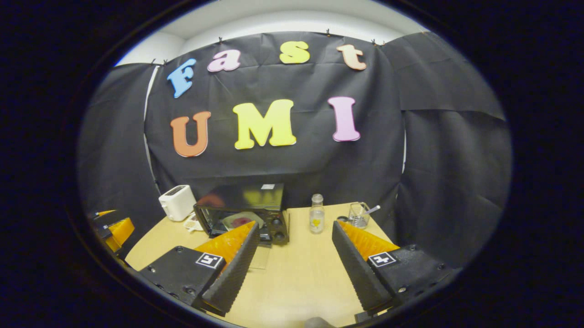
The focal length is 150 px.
Operator: Using depth, how far is the surface at (217, 148) from the surface at (396, 114), in inches?
Robot: Approximately 45.8 in
Operator: From where this photo was taken, how far away is the surface at (232, 155), in inches?
Robot: Approximately 31.5 in
Operator: Depth comparison between the surface at (396, 114) and the surface at (174, 201): which is farther?
Robot: The surface at (396, 114)
Operator: Does the camera see the surface at (217, 148) at a greater distance than the surface at (378, 239)? True or false?
Robot: True
Operator: What depth does the camera see the surface at (367, 110) at, in inches?
Robot: Approximately 29.0 in
Operator: Let me know the depth of the surface at (391, 83). Report lengths in inches.
Robot: Approximately 26.1 in
